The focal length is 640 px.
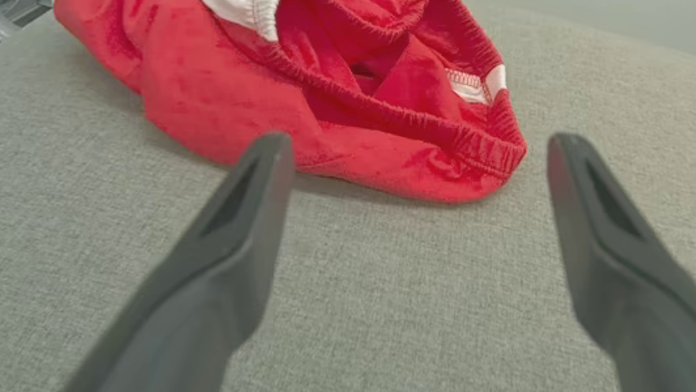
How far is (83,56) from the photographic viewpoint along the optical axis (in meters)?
0.364

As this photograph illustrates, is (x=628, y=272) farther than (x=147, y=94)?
No

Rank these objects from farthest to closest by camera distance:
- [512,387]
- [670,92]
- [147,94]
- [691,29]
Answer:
1. [691,29]
2. [670,92]
3. [147,94]
4. [512,387]

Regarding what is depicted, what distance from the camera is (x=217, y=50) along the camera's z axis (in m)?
0.305

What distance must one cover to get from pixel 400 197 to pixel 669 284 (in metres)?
0.228

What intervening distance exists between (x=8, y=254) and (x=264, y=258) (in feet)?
0.683

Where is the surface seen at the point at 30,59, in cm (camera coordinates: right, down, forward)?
(-17.8, -7.8, 36.5)

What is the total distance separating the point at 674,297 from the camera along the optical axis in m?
0.073

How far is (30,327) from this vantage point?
242 mm

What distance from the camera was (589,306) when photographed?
0.084m

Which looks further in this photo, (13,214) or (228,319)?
(13,214)

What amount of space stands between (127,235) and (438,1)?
206 mm

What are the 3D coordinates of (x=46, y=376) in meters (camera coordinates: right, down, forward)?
(-0.102, 0.061, 0.231)

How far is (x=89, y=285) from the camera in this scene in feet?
0.838

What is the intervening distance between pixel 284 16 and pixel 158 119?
0.077 meters

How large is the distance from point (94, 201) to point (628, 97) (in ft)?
1.071

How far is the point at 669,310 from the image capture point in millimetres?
72

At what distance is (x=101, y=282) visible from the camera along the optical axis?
257 mm

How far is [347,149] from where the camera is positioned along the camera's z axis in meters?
0.286

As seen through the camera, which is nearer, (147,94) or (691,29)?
(147,94)

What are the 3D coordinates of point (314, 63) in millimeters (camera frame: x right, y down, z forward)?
(-17, -67, 317)

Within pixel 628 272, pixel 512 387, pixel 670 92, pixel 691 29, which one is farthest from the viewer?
pixel 691 29

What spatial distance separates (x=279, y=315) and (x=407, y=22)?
16.9cm
